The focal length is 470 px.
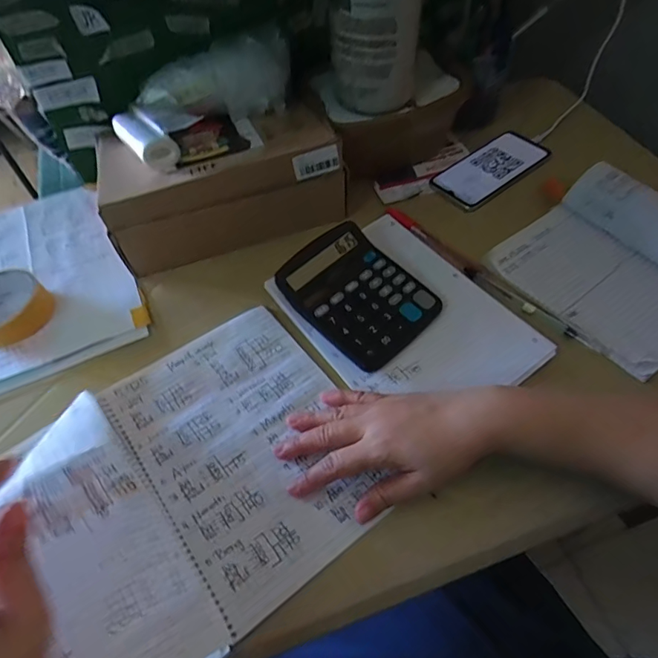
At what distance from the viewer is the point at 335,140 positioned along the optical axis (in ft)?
1.619

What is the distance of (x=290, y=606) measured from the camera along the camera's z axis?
1.144 ft

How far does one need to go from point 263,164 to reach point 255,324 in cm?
17.0

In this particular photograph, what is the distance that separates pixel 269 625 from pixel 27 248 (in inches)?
20.07

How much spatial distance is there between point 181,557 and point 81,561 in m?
0.069

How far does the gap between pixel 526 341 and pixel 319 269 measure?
21.9cm

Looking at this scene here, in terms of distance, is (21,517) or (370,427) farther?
(370,427)

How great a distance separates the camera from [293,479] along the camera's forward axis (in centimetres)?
39.8

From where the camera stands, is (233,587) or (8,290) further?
(8,290)

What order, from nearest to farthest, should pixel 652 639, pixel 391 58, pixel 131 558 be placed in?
pixel 131 558, pixel 391 58, pixel 652 639

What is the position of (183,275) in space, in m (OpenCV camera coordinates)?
(-0.171, -0.064, 0.554)

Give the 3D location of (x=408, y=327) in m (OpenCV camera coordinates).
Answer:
(0.079, -0.001, 0.467)

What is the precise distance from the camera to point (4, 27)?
48.8 cm

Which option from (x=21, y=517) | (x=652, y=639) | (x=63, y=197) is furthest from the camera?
(x=652, y=639)

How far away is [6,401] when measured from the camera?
45.4 centimetres

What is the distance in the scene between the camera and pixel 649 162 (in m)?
0.601

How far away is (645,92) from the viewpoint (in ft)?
2.806

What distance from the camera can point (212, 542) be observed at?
1.217 feet

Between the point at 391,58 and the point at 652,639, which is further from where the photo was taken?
the point at 652,639

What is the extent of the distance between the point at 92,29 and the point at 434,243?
0.446 m

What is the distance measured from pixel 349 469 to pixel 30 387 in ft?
1.076

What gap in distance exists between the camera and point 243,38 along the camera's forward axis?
53.4 centimetres

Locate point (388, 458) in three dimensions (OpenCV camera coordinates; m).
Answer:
(0.046, 0.100, 0.362)
